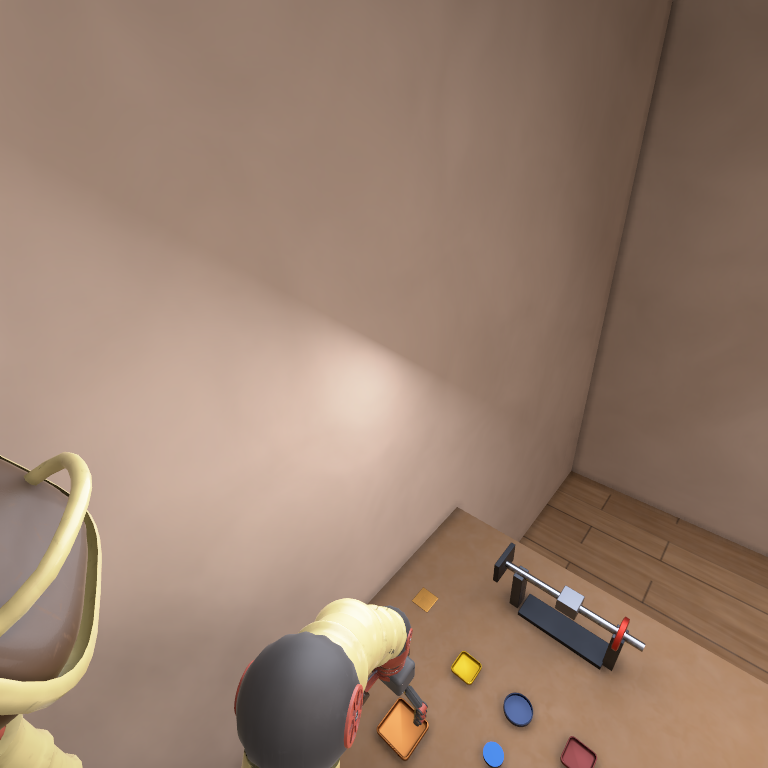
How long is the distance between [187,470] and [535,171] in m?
1.121

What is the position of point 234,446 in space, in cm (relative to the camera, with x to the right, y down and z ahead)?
(-24.7, 10.3, 74.7)

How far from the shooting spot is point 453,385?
4.111 ft

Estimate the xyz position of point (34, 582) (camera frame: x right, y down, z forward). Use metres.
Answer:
(-0.177, 0.101, 0.229)

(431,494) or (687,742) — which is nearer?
(687,742)

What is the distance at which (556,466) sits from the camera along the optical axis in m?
2.436

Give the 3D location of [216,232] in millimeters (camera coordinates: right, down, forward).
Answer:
(-225, -203, 606)

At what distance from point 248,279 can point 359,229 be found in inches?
9.36

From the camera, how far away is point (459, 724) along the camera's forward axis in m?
1.033

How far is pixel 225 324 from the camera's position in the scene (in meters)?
0.661

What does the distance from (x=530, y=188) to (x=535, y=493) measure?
5.142 feet

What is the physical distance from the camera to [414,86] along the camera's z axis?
787mm

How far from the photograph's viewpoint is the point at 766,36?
56.51 inches

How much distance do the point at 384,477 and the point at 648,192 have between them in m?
1.633

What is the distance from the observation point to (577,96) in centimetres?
125.0

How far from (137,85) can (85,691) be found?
833 millimetres

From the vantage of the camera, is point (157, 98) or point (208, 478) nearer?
point (157, 98)

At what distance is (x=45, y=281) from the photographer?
1.584ft

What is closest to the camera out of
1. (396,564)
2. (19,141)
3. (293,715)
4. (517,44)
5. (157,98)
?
(293,715)

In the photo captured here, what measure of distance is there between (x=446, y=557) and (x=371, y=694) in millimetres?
433

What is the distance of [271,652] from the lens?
1.311ft

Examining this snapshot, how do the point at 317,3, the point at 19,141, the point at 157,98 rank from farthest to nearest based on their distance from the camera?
1. the point at 317,3
2. the point at 157,98
3. the point at 19,141

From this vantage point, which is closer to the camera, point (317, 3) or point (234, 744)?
point (317, 3)
